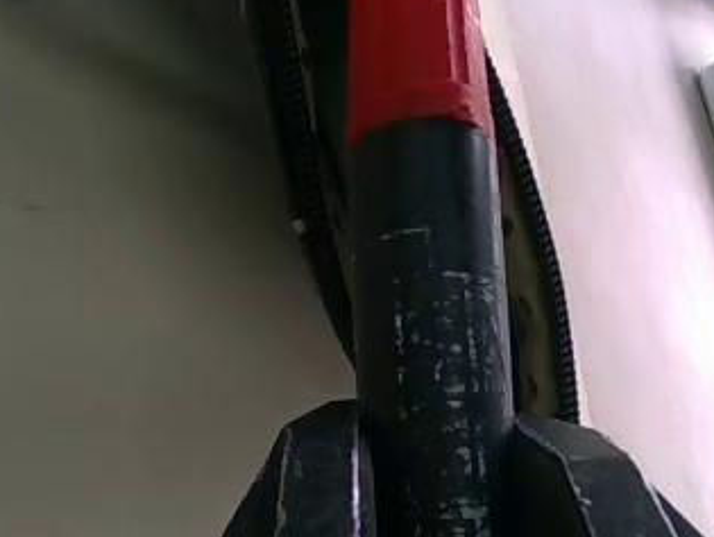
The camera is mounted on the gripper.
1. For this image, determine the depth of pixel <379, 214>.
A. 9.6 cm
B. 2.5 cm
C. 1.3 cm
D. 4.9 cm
A. 9.6 cm
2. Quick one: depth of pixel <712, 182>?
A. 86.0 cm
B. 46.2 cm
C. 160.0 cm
B. 46.2 cm
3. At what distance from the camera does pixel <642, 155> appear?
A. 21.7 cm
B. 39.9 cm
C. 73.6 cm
B. 39.9 cm
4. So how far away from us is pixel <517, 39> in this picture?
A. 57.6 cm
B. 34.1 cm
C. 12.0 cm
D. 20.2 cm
B. 34.1 cm
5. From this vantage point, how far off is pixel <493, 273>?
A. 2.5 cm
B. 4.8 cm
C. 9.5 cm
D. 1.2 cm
C. 9.5 cm
